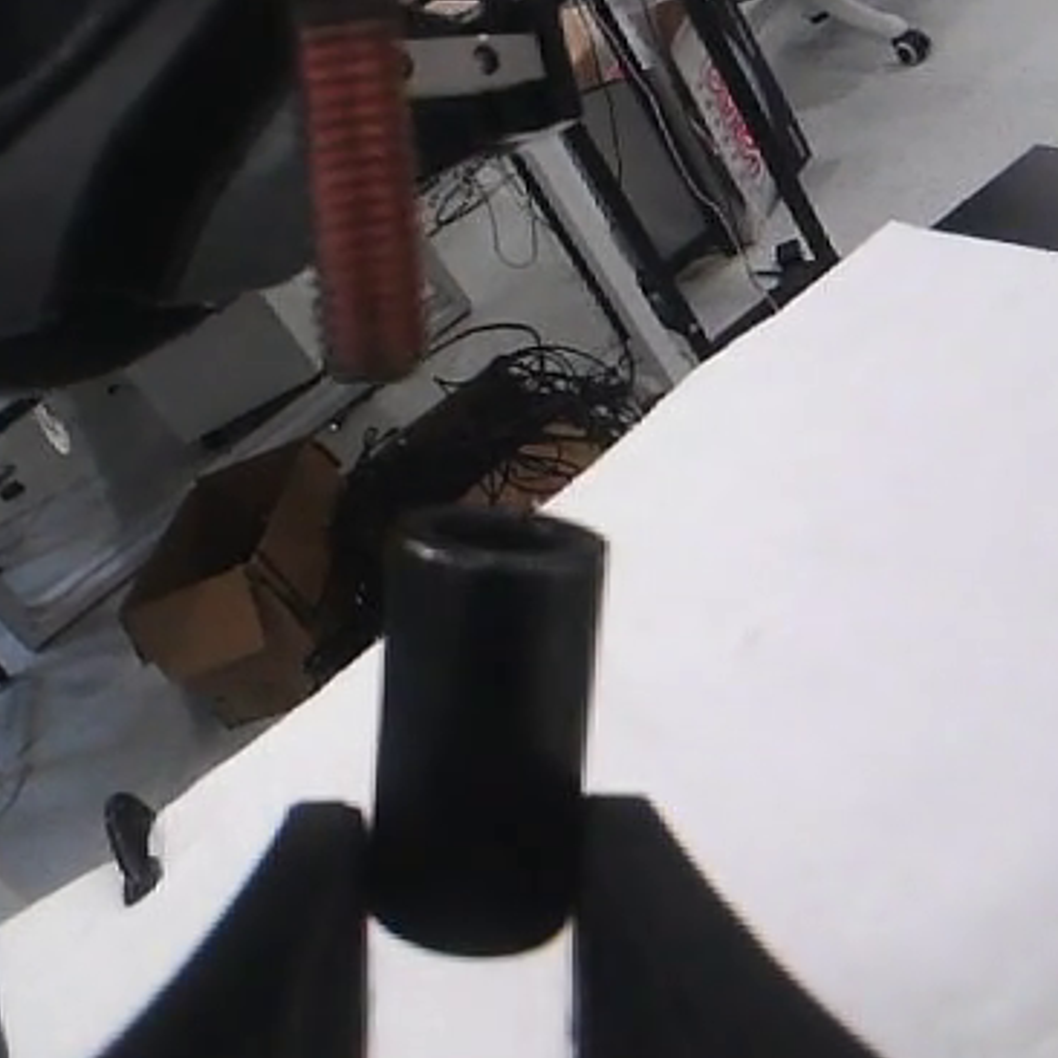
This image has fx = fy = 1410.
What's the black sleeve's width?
roughly 0.017 meters

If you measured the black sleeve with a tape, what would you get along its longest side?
roughly 0.035 meters

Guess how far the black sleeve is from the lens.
roughly 0.108 meters

